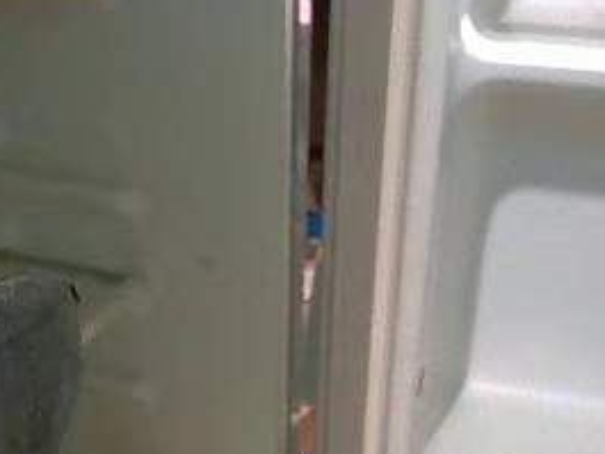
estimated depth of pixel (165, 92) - 44 cm
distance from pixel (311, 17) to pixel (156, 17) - 8 cm
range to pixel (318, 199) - 45 cm
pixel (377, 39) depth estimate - 39 cm
